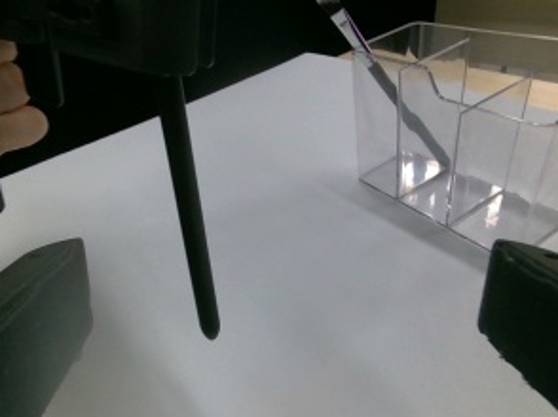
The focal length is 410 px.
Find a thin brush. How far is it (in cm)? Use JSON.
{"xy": [416, 124], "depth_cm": 24.1}
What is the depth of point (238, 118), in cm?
45.8
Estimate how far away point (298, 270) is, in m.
0.26
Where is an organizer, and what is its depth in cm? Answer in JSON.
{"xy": [484, 101], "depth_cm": 22.1}
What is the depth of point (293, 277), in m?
0.26
